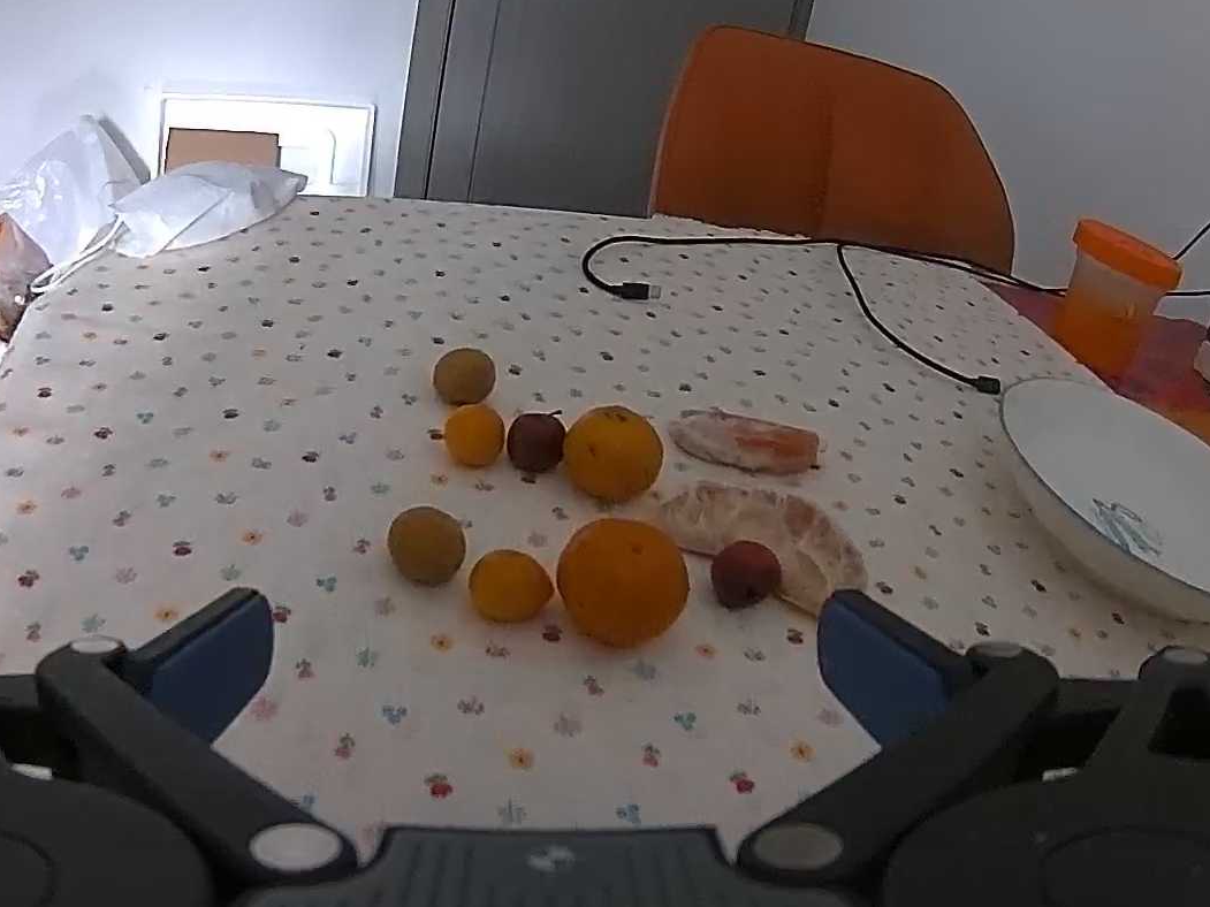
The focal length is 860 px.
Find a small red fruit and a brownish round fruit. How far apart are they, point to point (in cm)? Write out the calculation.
Small red fruit: at (745, 572), depth ≈ 30.0 cm
Brownish round fruit: at (427, 543), depth ≈ 28.3 cm
Offset across the image ≈ 11.2 cm
Depth offset = 30.0 - 28.3 = 1.7 cm
Distance = √(offset across the image² + depth offset²) = √(11.2² + 1.7²) = 11.3 cm
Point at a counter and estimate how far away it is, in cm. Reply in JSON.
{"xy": [190, 406], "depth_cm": 35.4}
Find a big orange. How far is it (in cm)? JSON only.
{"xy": [622, 581], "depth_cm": 26.8}
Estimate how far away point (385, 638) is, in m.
0.27
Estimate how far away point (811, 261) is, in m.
0.68
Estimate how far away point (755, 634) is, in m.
0.30
